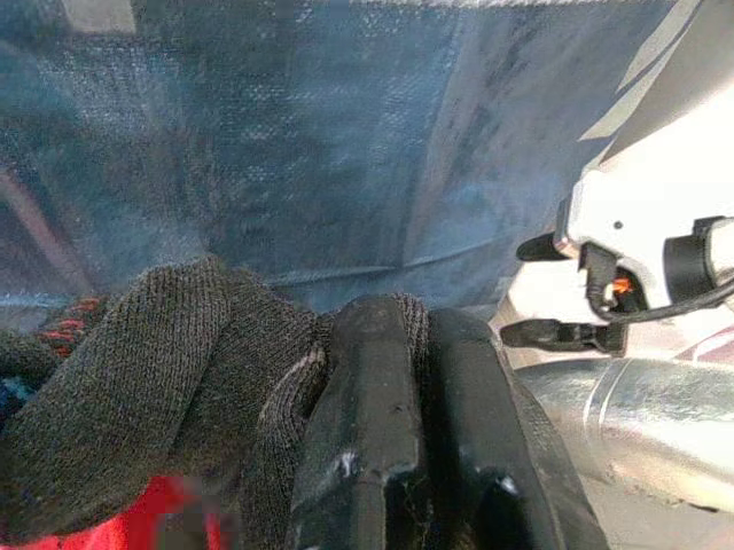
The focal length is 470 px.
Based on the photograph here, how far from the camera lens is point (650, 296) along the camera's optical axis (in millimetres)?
251

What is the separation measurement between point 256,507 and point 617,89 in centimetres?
41.7

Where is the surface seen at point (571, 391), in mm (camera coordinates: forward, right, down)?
(370, 161, 94)

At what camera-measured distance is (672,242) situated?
0.24 meters

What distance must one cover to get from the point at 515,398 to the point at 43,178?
0.804 ft

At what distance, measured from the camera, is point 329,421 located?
0.06m

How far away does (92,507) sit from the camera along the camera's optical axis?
0.08 m

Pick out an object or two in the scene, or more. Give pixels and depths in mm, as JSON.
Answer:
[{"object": "dark knitted cloth", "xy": [149, 378], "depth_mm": 83}]

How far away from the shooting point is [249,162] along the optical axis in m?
0.26

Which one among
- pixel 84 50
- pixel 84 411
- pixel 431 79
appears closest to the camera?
pixel 84 411

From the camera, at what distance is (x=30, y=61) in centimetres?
17.7

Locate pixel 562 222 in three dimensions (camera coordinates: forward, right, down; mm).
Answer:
(292, 121, -32)

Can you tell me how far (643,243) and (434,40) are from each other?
0.511ft

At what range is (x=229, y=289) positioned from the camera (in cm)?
10.0

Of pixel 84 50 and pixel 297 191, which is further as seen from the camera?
pixel 297 191

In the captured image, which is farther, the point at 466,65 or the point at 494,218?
the point at 494,218

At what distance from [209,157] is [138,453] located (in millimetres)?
193

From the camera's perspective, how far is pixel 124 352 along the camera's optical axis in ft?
0.27
